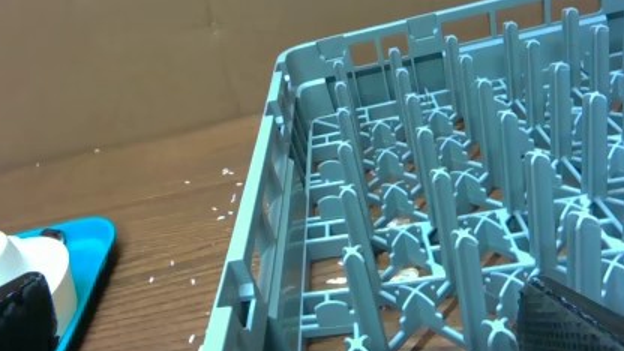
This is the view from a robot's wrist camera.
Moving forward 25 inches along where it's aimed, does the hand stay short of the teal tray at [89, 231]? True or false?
False.
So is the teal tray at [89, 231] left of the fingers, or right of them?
left
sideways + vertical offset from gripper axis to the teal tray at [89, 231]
Left: 7.5 inches, down: 8.7 inches.
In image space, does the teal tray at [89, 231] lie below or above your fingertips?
Above.
